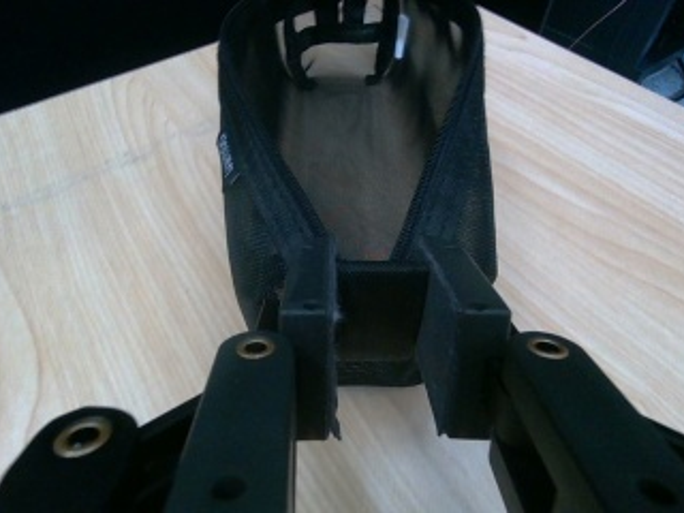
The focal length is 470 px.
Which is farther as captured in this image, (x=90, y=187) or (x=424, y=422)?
(x=90, y=187)

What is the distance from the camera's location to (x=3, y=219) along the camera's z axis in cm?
21.0

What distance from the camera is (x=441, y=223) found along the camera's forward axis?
0.123 metres

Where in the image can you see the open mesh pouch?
[358,150]

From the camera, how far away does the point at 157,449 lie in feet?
0.206

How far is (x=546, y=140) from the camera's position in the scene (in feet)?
0.829

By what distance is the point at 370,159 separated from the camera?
230mm

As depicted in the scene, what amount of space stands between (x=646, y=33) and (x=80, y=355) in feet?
4.992

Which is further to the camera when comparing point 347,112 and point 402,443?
point 347,112

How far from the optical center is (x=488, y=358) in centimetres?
7.7

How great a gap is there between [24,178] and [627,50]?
1482mm

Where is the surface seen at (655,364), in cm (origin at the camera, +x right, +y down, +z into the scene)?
(11.4, 3.9, 17.2)

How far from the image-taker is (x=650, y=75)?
1.375m

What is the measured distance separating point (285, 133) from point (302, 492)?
16.4 centimetres

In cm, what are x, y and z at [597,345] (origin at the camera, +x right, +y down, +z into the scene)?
(9.6, 3.3, 17.6)

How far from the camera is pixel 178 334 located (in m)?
0.175

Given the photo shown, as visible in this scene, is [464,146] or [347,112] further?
[347,112]

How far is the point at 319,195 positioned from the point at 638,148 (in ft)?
0.569
